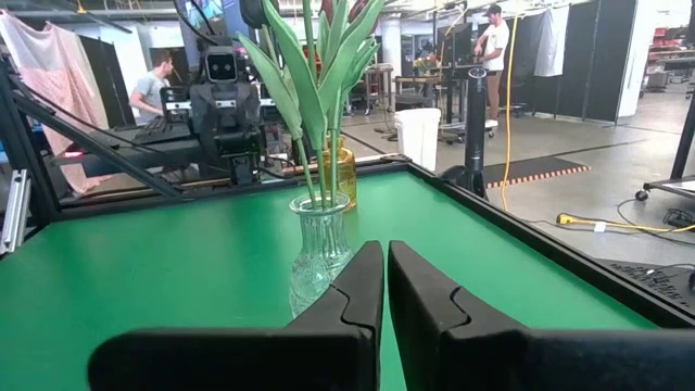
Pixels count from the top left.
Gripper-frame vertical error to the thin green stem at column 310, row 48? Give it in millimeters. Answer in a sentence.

The up/down offset of the thin green stem at column 310, row 48 from the tool axis, in the gripper's frame, is 65 millimeters up.

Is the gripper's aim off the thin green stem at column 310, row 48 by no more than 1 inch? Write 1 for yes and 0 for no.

0

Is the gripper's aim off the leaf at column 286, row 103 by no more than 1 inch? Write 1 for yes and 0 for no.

0

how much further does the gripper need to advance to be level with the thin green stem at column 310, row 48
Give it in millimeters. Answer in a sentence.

Along the tool axis, the thin green stem at column 310, row 48 sits beyond the tool tip by 118 millimeters.

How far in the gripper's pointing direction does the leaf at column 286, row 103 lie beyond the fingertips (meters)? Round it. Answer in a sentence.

The approach depth from the fingertips to the leaf at column 286, row 103 is about 0.21 meters.

